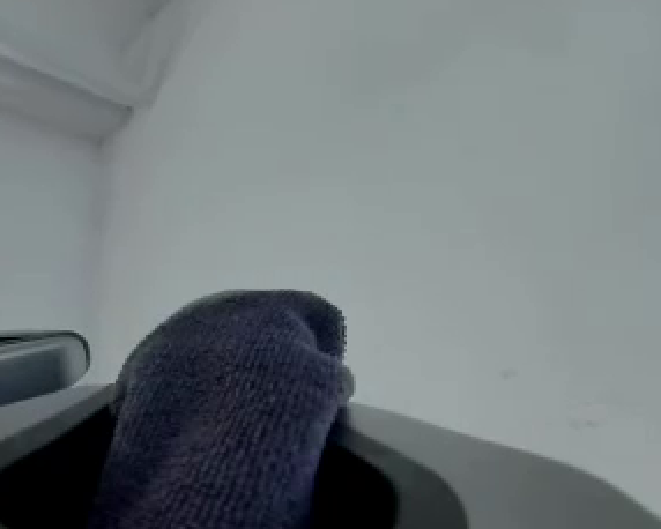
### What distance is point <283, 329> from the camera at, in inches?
It's roughly 3.7 in from the lens.

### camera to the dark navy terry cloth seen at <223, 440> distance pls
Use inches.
It's 2.7 in away.

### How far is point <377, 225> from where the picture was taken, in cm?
Somewhere near 74.5 cm.

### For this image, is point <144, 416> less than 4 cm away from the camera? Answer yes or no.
no

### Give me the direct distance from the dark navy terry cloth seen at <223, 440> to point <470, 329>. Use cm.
63.7 cm

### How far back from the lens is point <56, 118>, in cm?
Approximately 110.8 cm.

